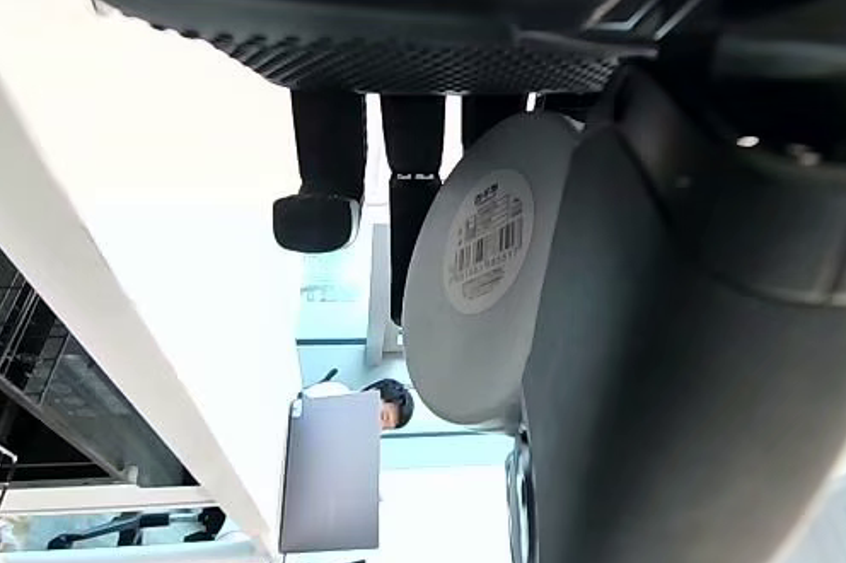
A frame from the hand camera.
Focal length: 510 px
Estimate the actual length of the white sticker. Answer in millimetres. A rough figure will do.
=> 29
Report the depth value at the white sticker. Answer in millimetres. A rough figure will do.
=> 101
